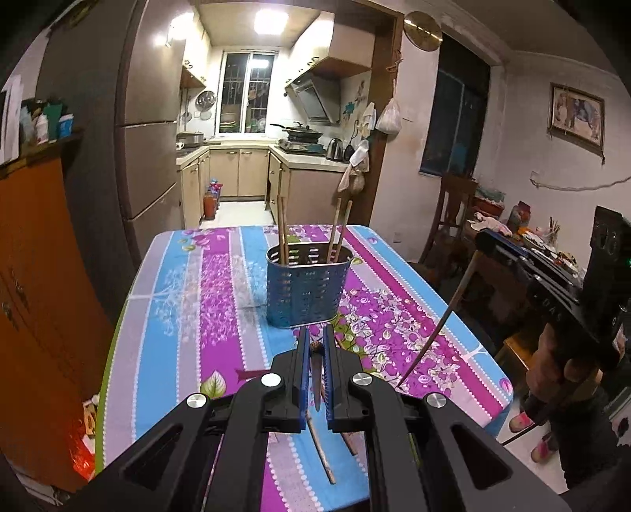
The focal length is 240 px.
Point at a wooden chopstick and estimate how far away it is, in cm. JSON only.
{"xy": [338, 249], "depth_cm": 44.7}
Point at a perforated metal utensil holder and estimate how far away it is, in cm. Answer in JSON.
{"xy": [303, 290], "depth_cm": 41.3}
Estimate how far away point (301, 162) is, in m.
1.692
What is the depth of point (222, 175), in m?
2.870
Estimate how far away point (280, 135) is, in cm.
319.1
